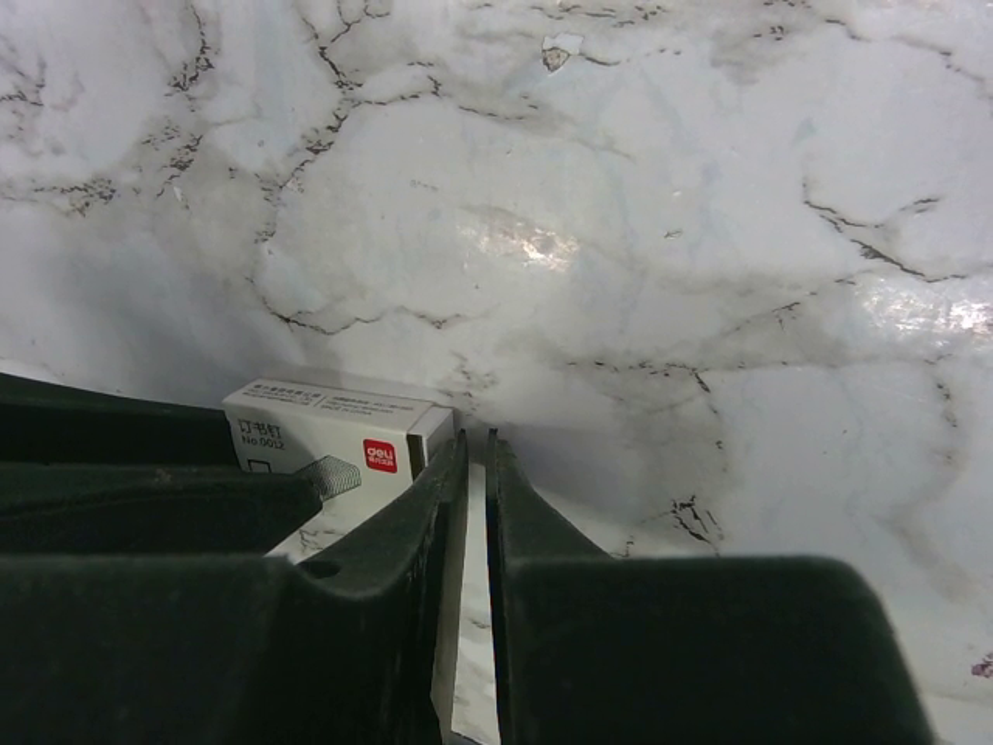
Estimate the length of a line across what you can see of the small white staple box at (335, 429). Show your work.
Physical span ≈ 3.0 cm
Endpoints: (324, 499), (343, 389)
Span in pixels = √((343 − 324)² + (499 − 389)²) = 112 px
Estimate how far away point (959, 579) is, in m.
0.12
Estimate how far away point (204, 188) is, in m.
0.15
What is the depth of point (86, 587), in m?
0.03
